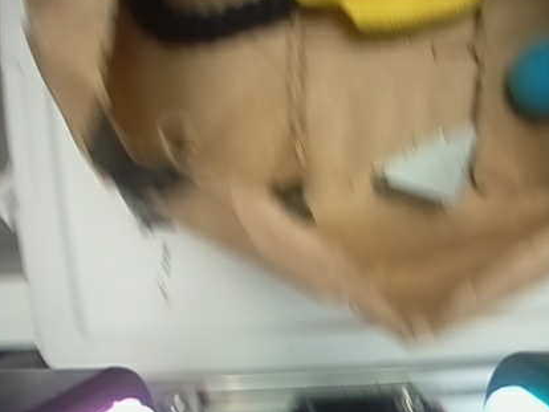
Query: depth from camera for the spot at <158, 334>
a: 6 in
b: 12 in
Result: b
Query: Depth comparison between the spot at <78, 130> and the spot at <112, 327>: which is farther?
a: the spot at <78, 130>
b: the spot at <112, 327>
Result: b
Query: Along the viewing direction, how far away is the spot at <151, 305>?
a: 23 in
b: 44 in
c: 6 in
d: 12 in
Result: d
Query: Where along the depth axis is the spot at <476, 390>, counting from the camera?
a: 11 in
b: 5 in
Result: a
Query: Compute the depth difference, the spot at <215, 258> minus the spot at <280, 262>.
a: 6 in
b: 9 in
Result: a
